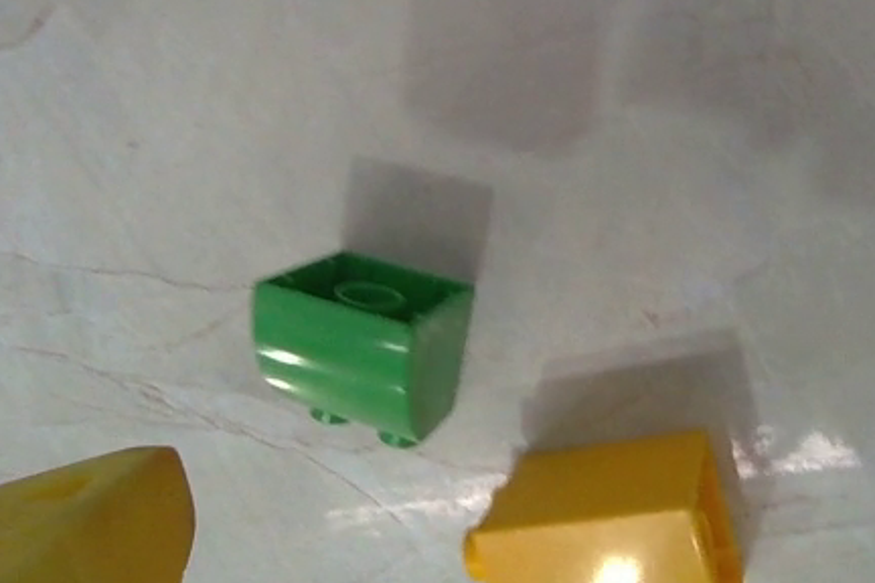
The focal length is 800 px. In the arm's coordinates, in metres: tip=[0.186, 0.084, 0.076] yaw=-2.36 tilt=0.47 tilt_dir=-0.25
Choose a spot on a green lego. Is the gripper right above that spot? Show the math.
Green lego: pixel (361, 337)
Spot straight below the gripper: (626, 346)
Offset right in the picture: about -0.040 m
Offset up in the picture: about 0.008 m
Picture right, in the arm's axes = (cos(yaw), sin(yaw)) = (cos(-2.36), sin(-2.36)) = (-0.710, -0.704)
Picture up, in the arm's axes = (-sin(yaw), cos(yaw)) = (0.704, -0.710)
Move = offset right * picture right + offset up * picture up = -0.040 * (-0.710, -0.704) + 0.008 * (0.704, -0.710) = (0.034, 0.022) m
New position = tip + move = (0.186, 0.084) + (0.034, 0.022) = (0.220, 0.106) m
Length of the move = sqrt(0.034^2 + 0.022^2) = 0.040 m
Lined up (within 0.02 m)? 0.040 >= 0.02, so no
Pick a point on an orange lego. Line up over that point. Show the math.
Orange lego: pixel (604, 553)
Spot straight below the gripper: (626, 346)
Offset right in the picture: about 0.001 m
Offset up in the picture: about -0.028 m
Picture right, in the arm's axes = (cos(yaw), sin(yaw)) = (cos(-2.36), sin(-2.36)) = (-0.710, -0.704)
Picture up, in the arm's axes = (-sin(yaw), cos(yaw)) = (0.704, -0.710)
Move = offset right * picture right + offset up * picture up = 0.001 * (-0.710, -0.704) + (-0.028) * (0.704, -0.710) = (-0.020, 0.019) m
New position = tip + move = (0.186, 0.084) + (-0.020, 0.019) = (0.166, 0.103) m
Length of the move = sqrt((-0.020)^2 + 0.019^2) = 0.028 m
Lined up already (within 0.02 m)? 0.028 >= 0.02, so no
